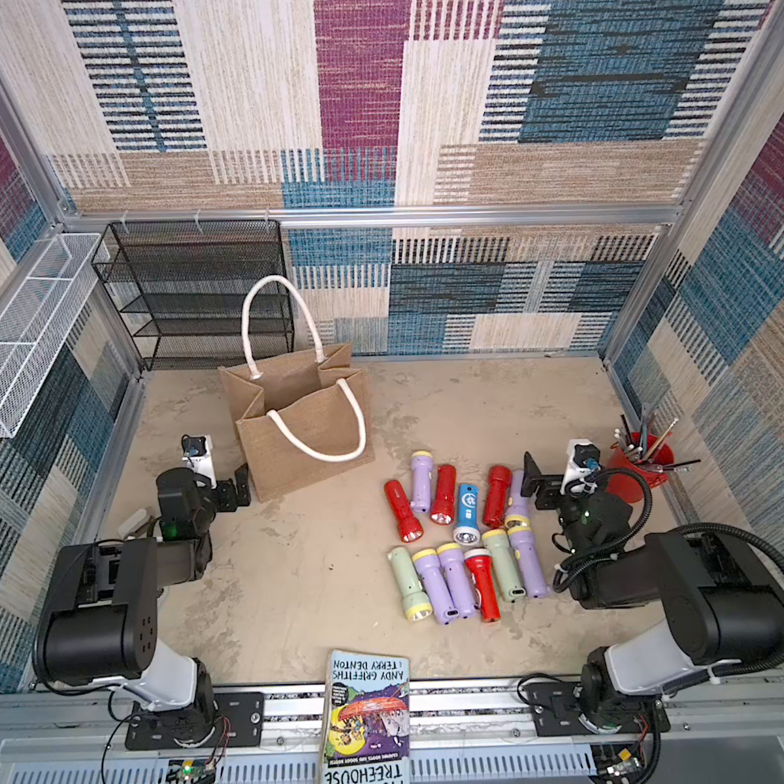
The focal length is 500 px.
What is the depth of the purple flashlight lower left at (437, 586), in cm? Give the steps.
True size ≈ 12.8 cm
Edge pixels: (422, 550), (452, 623)
Size in the image = √((452 − 422)² + (623 − 550)²) = 79 px
Distance = focal length × true size ÷ size in the image = 500 × 12.8 ÷ 79 = 81.0 cm
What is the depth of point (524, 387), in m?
1.190
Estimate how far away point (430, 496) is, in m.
0.969
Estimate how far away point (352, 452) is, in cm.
80.2
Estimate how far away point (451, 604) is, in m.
0.832
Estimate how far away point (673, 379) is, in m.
1.030
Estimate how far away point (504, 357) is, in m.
1.266
